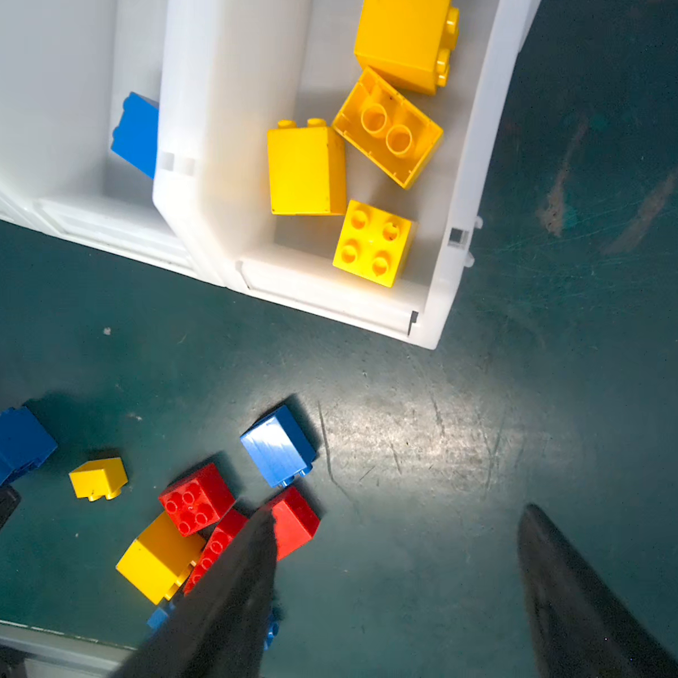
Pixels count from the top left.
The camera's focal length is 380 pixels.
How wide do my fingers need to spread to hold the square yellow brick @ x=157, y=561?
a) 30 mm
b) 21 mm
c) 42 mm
c
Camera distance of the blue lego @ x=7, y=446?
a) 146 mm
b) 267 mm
b
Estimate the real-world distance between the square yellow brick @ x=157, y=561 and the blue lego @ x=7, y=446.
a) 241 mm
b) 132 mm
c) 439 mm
b
